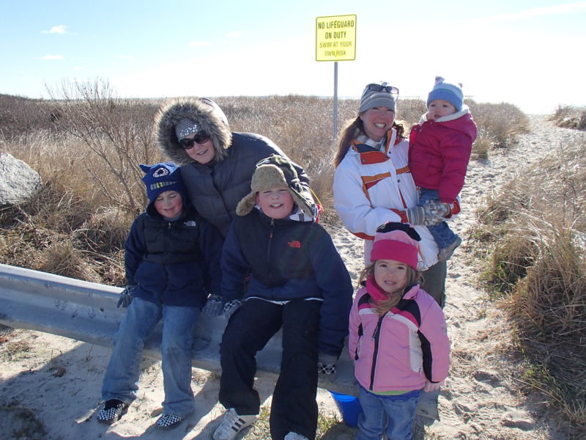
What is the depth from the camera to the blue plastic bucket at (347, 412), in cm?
248.8
